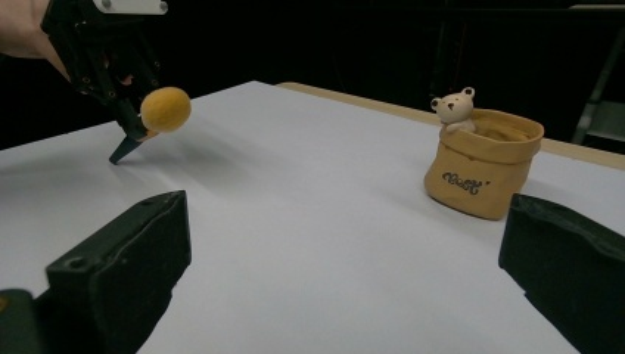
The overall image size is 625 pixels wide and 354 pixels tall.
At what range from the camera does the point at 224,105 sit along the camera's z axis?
587 mm

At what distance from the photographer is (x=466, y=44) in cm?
157.9

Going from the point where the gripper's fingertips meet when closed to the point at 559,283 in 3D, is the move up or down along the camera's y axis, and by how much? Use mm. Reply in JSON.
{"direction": "down", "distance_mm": 18}

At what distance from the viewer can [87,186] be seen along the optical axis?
367mm

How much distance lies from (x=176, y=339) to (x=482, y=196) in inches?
10.04

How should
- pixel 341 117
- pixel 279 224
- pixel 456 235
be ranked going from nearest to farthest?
pixel 456 235 < pixel 279 224 < pixel 341 117

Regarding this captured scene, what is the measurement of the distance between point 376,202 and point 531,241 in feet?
0.763

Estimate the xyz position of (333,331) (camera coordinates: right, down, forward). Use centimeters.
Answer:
(1.4, 9.6, 19.9)

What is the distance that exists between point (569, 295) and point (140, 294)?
9.2 cm

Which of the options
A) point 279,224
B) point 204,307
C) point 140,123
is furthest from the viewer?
point 140,123

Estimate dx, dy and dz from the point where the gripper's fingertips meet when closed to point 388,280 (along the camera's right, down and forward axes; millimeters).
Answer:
(46, 68, 117)

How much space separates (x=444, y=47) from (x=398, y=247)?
1669mm

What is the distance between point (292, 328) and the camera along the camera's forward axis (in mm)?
203

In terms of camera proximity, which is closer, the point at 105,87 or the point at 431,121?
the point at 105,87

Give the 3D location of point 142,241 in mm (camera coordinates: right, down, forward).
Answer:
(-36, 14, 67)

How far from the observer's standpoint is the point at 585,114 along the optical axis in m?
1.285

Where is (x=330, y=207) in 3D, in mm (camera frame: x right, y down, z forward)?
(18, 29, 309)

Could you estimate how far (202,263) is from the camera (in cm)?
25.5

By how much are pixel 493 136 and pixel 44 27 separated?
0.411m

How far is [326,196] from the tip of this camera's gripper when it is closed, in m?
0.213

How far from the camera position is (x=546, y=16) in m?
0.846

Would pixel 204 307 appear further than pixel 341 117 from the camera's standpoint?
No

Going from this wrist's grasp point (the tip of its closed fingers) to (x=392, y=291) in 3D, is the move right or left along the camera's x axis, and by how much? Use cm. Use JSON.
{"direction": "right", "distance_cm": 4.7}

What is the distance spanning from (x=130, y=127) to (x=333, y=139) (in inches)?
9.62

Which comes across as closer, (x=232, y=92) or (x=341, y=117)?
(x=341, y=117)

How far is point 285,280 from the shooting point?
23.5 cm

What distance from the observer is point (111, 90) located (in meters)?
0.302
